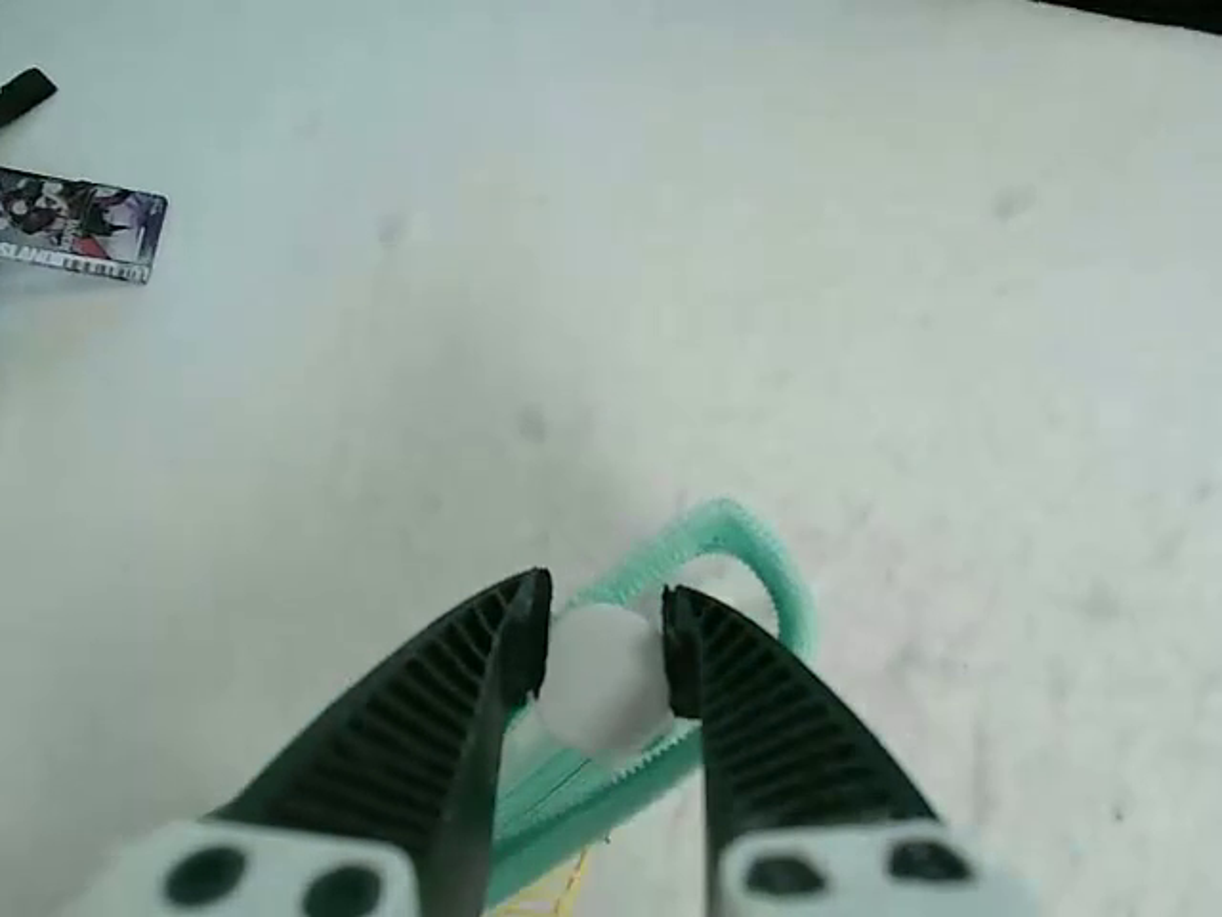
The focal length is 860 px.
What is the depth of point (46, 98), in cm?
45.3
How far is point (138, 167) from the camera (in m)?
0.432
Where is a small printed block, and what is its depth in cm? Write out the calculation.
Location: (77, 228)
Endpoints: (69, 270), (85, 179)
Size in the image = sqrt((85 - 69)^2 + (270 - 179)^2) = 92 px
Physical size ≈ 4.6 cm
Distance = focal length * physical size / size in the image = 860 * 4.6 / 92 = 43.0 cm
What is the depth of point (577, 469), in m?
0.357
